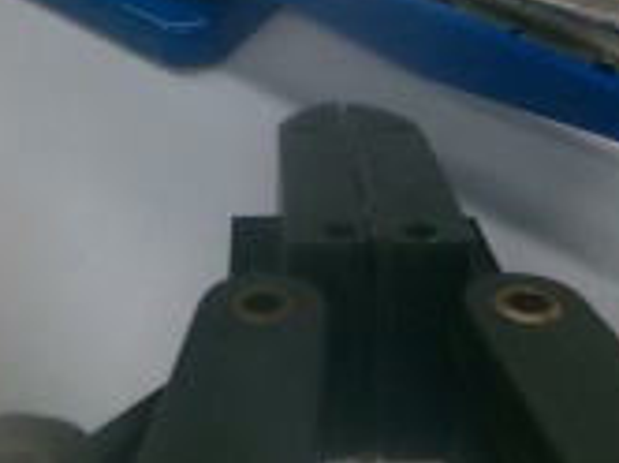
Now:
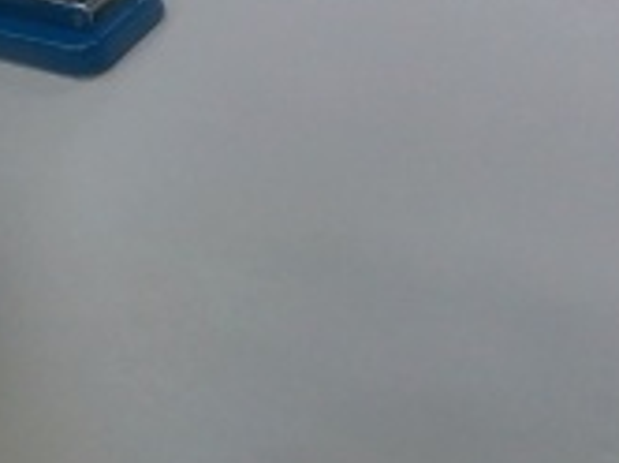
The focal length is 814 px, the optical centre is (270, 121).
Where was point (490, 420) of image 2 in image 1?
out of view
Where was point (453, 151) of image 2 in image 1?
out of view
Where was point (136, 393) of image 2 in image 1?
out of view
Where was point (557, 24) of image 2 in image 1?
out of view
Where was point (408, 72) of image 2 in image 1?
out of view
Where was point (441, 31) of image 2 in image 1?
out of view
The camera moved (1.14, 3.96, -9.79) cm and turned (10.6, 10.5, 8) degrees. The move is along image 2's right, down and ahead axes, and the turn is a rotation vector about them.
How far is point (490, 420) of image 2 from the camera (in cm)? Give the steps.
In image 1: out of view, so can't triangulate
Depth ≈ 16.7 cm
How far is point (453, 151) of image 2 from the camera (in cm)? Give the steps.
In image 1: out of view, so can't triangulate
Depth ≈ 23.1 cm
